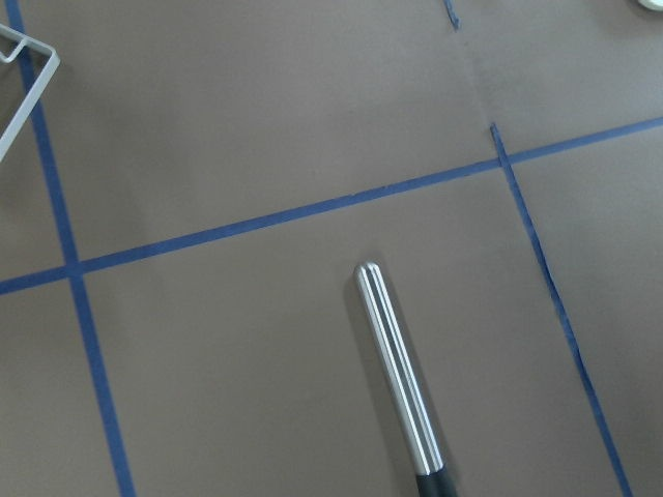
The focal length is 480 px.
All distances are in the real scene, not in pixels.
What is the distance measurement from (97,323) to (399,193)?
27.7 centimetres

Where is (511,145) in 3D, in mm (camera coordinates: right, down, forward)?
(183, -108, 493)

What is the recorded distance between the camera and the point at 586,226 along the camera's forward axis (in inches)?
19.58

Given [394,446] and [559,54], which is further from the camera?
[559,54]

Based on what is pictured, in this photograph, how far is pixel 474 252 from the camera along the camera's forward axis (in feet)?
1.502

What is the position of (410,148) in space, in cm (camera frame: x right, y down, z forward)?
(7.6, -9.9, 46.3)

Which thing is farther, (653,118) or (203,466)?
(653,118)

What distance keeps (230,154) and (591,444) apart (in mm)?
423

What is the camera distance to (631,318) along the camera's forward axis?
48.8 centimetres

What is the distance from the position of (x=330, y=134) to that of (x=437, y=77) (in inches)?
5.29

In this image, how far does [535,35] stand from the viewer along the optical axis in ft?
1.744

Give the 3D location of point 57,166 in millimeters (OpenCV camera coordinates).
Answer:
(-217, -67, 379)

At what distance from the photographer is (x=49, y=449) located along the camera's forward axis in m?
0.340

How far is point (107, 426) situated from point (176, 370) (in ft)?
0.200

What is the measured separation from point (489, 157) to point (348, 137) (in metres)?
0.147

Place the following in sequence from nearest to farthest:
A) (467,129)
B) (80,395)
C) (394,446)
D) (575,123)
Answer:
(80,395)
(394,446)
(467,129)
(575,123)

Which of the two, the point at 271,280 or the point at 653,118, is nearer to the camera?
the point at 271,280

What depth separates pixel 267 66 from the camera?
442mm

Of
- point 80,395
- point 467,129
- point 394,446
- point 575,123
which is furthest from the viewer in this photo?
point 575,123

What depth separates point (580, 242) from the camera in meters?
0.491

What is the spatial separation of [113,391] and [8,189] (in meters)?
0.174

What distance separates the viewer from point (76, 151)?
1.264 ft

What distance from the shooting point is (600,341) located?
0.473 meters
